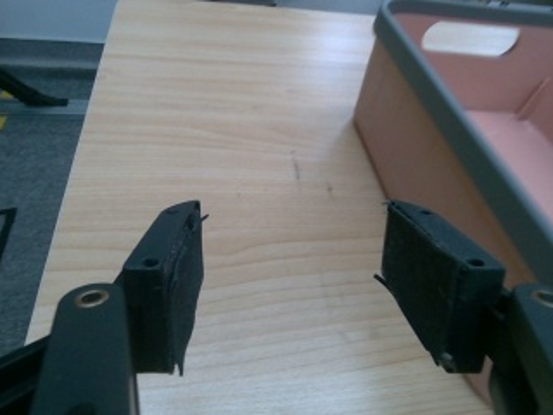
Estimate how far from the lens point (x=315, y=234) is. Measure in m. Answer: 0.241 m.
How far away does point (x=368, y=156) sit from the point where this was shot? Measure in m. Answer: Point (x=368, y=156) sits about 0.302 m away.
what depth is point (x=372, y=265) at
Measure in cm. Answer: It's roughly 23.3 cm from the lens.
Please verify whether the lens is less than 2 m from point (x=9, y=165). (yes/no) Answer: yes
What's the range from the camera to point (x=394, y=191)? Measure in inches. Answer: Roughly 10.5 in from the viewpoint.
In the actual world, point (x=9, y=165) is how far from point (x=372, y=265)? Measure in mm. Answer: About 1115 mm.
